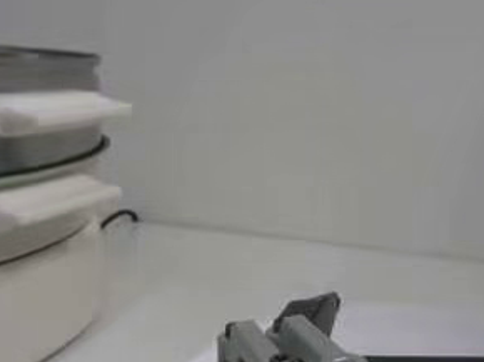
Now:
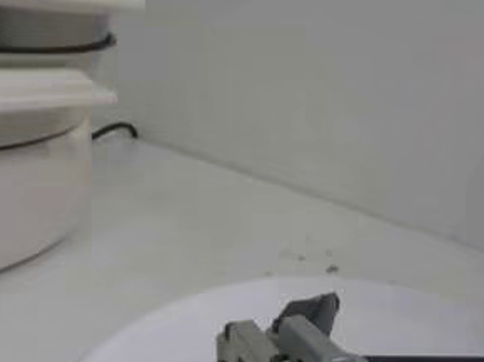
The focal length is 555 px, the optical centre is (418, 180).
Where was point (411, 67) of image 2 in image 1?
[373, 110]
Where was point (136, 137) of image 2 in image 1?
[137, 221]
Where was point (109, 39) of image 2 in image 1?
[104, 141]
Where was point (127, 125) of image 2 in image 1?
[127, 211]
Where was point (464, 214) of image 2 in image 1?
[447, 232]
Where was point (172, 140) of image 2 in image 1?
[170, 217]
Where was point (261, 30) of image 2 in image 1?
[233, 103]
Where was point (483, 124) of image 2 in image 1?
[447, 148]
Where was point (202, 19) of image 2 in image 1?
[179, 102]
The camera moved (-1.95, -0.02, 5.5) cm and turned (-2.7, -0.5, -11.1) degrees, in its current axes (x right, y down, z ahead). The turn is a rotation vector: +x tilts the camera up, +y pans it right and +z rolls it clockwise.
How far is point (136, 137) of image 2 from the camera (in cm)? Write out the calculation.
Same point in image 1: (137, 221)
Lens distortion: small
Corrected for the turn = (137, 221) rotated by (2.7, 0.5, 11.1) degrees = (143, 141)
Disparity in x = 143 - 136 = 7 px, too small to triangulate
Depth by eye ~ 64.7 cm
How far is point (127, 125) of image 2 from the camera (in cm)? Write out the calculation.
Same point in image 1: (127, 211)
Lens distortion: small
Corrected for the turn = (127, 211) rotated by (2.7, 0.5, 11.1) degrees = (135, 129)
Disparity in x = 135 - 127 = 8 px, too small to triangulate
Depth by eye ~ 63.7 cm
